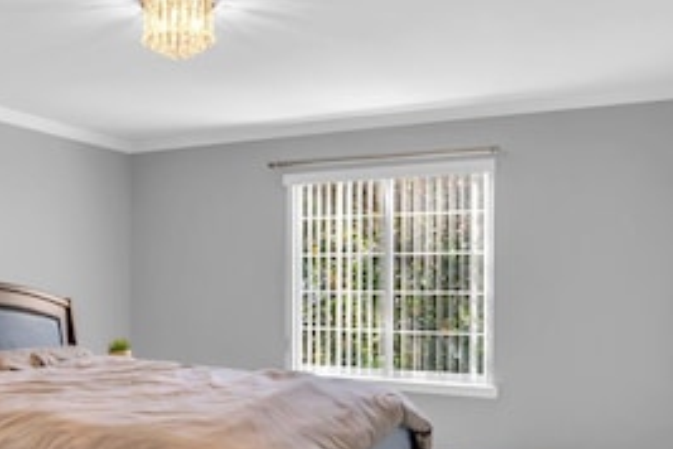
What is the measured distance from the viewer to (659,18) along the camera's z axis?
3.57 m

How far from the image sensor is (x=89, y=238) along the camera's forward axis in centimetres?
562

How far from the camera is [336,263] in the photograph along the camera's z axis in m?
5.57

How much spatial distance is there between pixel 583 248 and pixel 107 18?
10.6ft

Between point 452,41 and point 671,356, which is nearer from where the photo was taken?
point 452,41

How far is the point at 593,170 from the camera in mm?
4948

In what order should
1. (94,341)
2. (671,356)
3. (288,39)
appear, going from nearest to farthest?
1. (288,39)
2. (671,356)
3. (94,341)

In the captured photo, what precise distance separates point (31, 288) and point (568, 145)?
11.7ft

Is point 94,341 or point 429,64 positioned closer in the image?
point 429,64

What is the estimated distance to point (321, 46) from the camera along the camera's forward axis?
3731 mm

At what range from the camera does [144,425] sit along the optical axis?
7.47ft

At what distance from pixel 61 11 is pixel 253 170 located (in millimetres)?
2767

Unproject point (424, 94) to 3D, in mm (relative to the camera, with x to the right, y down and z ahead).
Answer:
(514, -790, 4804)

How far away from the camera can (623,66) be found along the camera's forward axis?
4342mm

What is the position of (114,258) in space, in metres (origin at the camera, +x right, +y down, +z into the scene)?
(-1.85, 0.28, 5.92)

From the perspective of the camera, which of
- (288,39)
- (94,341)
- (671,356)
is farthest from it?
(94,341)

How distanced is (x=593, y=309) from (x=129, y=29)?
329 cm

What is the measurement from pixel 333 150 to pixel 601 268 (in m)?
1.97

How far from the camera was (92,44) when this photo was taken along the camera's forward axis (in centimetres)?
357

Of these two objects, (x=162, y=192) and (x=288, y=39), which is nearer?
(x=288, y=39)

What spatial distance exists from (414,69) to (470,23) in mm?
728

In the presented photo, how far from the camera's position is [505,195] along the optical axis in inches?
201

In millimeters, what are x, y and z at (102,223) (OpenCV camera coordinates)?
(-1910, -8, 5780)
